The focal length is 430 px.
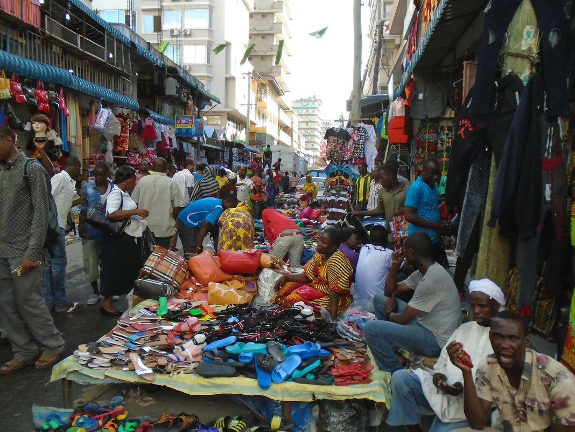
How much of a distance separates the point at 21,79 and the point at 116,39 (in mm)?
5233

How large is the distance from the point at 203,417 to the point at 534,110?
10.4ft

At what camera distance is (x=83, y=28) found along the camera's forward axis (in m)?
10.5

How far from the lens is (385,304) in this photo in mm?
3773

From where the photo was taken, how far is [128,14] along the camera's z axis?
90.5 ft

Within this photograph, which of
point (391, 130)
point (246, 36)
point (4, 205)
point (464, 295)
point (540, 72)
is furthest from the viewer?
point (246, 36)

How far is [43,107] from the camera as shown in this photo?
7.79 metres

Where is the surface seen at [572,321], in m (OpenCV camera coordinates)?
(1.81, 0.67, 2.73)

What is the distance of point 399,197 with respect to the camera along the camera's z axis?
6.08 metres

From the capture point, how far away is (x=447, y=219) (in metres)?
5.12

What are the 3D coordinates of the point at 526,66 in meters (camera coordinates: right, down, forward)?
(1.65, -1.03, 2.96)

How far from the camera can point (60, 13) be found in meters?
9.55

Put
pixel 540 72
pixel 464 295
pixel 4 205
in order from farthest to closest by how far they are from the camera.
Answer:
pixel 464 295, pixel 4 205, pixel 540 72

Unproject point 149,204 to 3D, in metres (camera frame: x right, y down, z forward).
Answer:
(-1.96, -0.16, 6.09)

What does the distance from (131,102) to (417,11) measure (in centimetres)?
823

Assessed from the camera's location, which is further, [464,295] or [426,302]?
[464,295]

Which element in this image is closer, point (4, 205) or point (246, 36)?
point (4, 205)

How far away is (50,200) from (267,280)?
244 centimetres

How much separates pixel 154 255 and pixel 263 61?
6069cm

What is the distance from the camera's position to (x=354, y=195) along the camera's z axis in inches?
429

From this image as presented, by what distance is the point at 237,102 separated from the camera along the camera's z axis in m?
39.3

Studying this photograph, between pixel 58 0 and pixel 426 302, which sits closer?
pixel 426 302

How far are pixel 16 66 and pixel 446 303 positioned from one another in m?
7.48
